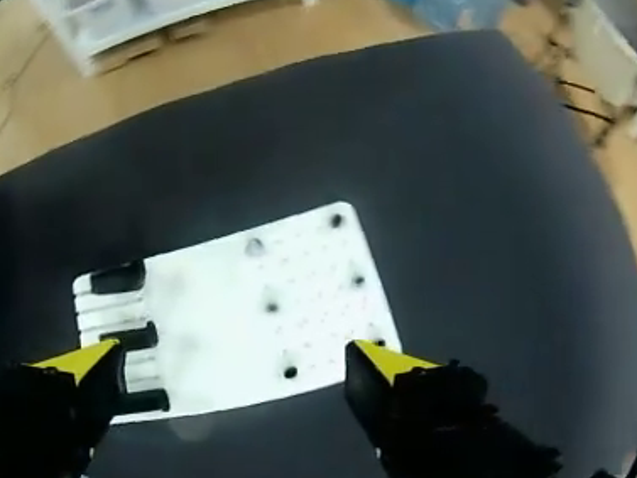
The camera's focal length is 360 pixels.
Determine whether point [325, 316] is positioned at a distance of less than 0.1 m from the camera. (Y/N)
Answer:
N
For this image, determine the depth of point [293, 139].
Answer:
376 mm from the camera.
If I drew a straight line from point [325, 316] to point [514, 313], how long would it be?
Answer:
That's roughly 199 mm.
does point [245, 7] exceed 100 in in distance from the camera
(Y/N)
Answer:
N
